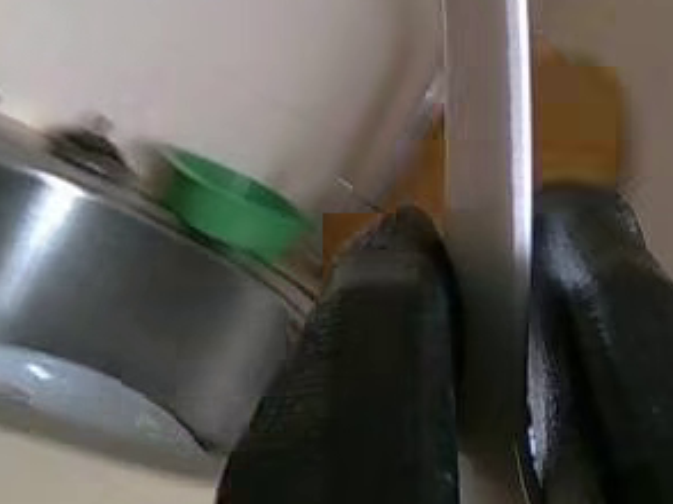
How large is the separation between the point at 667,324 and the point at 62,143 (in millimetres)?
825

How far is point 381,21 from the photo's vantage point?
91.5 centimetres

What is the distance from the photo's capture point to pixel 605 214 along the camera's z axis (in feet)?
0.265

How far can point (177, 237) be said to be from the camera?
2.499 ft

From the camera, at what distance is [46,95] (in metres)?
0.837

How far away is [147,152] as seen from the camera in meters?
0.892

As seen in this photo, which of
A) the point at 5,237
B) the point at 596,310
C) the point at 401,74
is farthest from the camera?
the point at 401,74

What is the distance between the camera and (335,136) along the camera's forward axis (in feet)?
3.104

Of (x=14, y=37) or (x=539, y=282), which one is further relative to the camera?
(x=14, y=37)

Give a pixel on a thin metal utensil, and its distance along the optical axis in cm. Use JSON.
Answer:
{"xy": [474, 40], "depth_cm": 7.9}

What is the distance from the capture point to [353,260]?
0.082m

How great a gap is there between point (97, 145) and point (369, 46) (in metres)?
0.281

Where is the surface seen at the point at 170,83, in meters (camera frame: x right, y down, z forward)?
(-0.156, -0.159, 0.875)

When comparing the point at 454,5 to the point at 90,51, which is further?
the point at 90,51

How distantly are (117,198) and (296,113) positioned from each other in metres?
0.231

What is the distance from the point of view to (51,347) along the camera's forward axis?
0.752 metres

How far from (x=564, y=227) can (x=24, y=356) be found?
2.299 ft

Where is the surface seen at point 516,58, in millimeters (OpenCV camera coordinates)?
(16, -17, 78)
